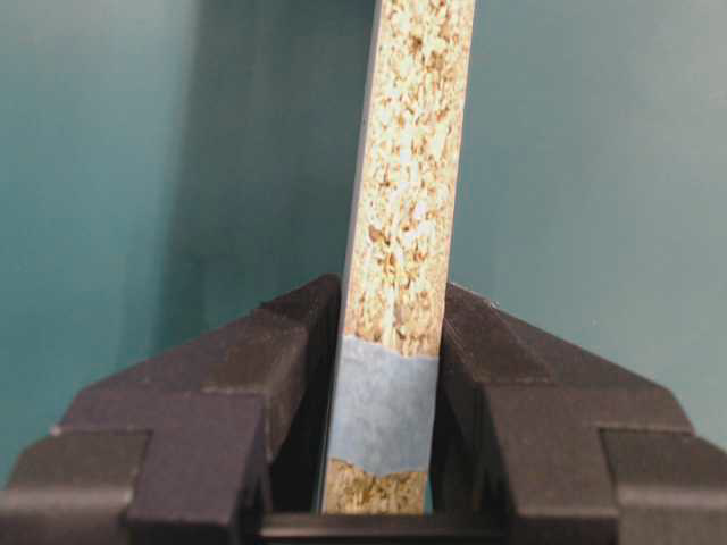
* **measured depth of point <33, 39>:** 16.5 cm
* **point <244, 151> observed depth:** 16.6 cm
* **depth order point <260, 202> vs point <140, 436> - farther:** Point <260, 202>
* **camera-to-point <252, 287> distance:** 16.5 cm
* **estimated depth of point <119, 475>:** 7.0 cm
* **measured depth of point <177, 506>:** 6.6 cm
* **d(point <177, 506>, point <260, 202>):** 10.5 cm
